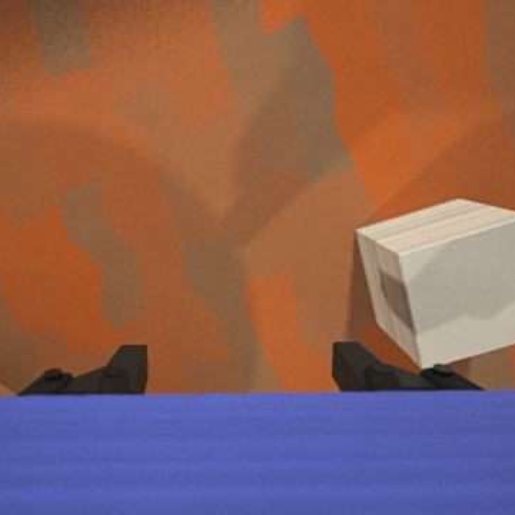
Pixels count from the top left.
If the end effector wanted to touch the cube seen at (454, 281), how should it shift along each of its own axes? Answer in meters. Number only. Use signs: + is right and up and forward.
+0.061, +0.025, -0.002

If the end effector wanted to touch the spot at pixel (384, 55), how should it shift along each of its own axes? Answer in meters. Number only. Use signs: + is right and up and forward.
+0.048, +0.093, +0.034

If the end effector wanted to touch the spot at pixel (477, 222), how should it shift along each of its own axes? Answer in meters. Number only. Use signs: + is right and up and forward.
+0.069, +0.041, +0.005

